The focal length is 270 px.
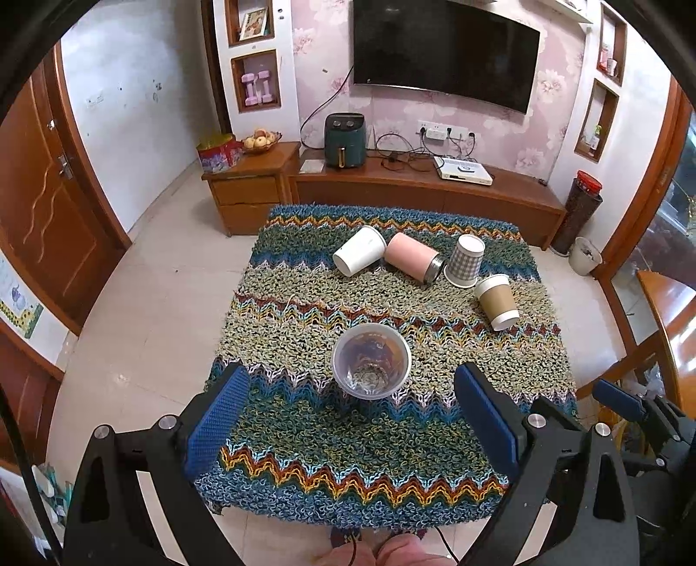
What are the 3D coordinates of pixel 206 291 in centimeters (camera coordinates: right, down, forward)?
(-78.6, 0.1, 133.1)

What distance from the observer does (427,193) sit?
1.35 metres

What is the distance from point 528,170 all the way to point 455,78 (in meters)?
0.87

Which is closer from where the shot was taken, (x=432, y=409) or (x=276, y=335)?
(x=432, y=409)

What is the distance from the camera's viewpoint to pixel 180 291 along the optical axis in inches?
52.43

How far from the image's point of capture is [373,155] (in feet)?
4.95

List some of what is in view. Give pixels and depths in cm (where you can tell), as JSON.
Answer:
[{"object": "white paper cup", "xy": [359, 257], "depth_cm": 48.2}, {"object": "pink steel tumbler", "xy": [414, 262], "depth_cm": 47.2}, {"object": "checked cup", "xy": [466, 260], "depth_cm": 45.4}, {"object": "knitted zigzag cloth", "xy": [305, 436], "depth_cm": 33.9}, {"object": "brown sleeved cup", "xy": [497, 301], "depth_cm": 40.9}, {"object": "clear plastic cup", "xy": [371, 360]}]

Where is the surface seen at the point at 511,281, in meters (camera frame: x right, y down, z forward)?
(0.351, -0.021, 0.504)

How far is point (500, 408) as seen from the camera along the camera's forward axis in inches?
2.98

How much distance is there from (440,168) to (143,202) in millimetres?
2342

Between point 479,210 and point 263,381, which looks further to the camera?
point 479,210

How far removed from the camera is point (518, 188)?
135.9 centimetres

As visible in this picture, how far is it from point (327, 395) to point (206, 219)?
182.9 cm

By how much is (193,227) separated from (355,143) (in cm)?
128.4

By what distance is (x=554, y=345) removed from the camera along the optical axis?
0.41 meters

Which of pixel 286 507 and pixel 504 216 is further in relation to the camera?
pixel 504 216

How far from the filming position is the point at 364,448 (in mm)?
328

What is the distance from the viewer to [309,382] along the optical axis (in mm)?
391
